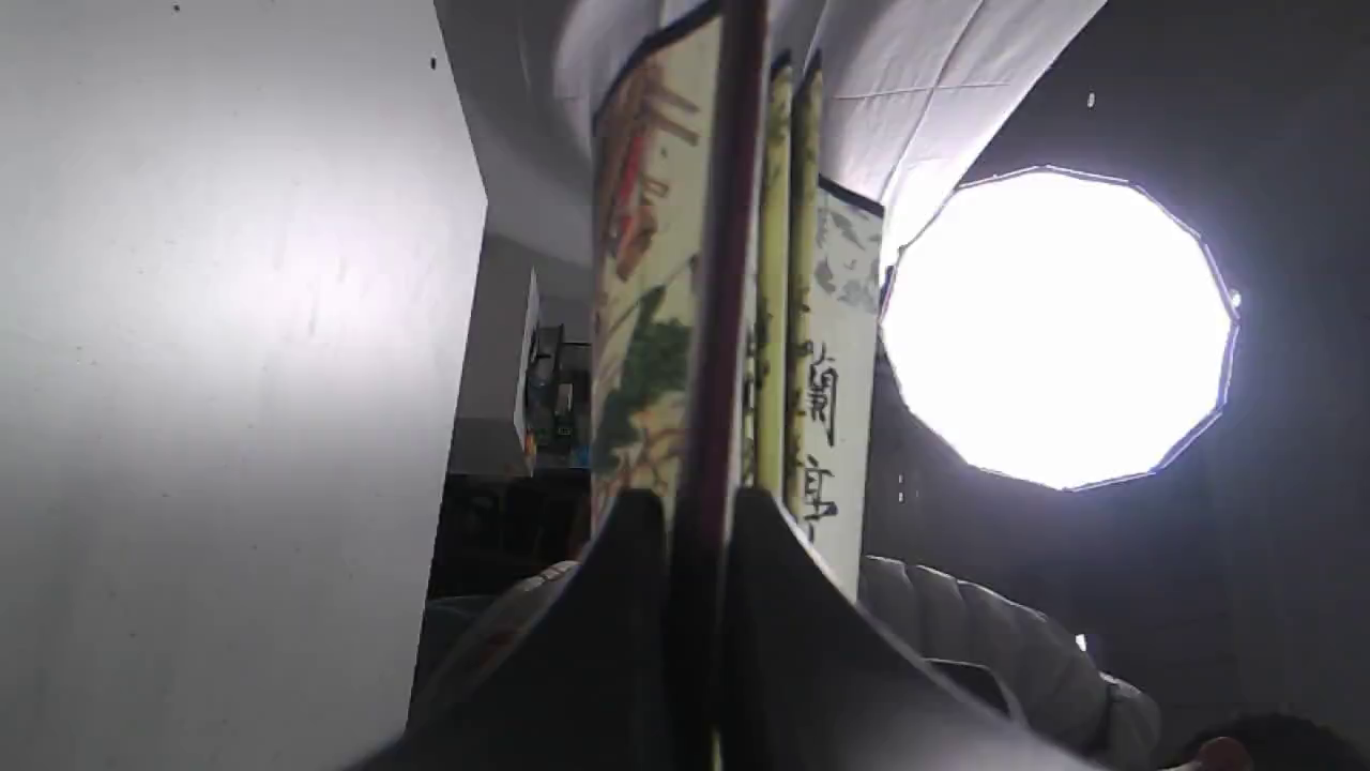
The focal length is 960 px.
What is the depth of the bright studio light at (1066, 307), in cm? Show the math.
Real span ≈ 93.6 cm
Edges: (1026, 480), (1098, 175)
Span in pixels = √((1098 − 1026)² + (480 − 175)²) = 313 px
Depth = focal length × real span ÷ span in pixels = 960 × 93.6 ÷ 313 = 287.1 cm
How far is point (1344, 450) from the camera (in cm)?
328.9
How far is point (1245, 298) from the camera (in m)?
3.56
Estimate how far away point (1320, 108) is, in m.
3.38
